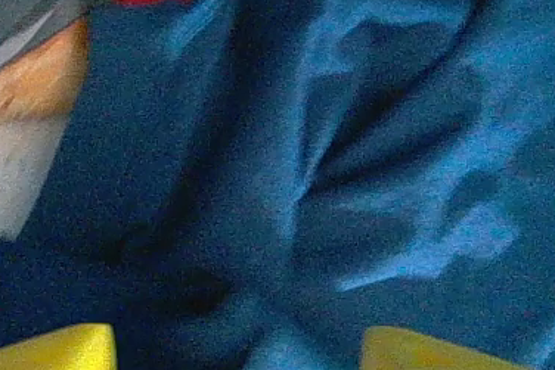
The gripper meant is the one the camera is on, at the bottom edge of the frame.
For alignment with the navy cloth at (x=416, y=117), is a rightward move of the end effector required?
Yes

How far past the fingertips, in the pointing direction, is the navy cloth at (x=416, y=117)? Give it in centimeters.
12.8 cm

